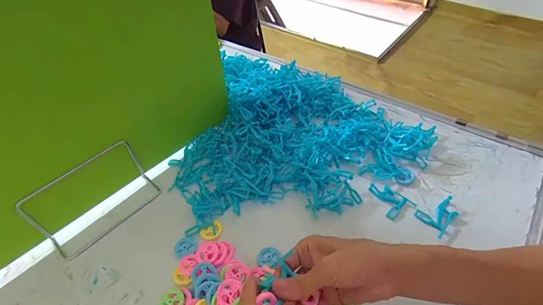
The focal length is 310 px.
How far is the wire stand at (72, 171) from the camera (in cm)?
42.6
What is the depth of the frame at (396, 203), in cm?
43.3
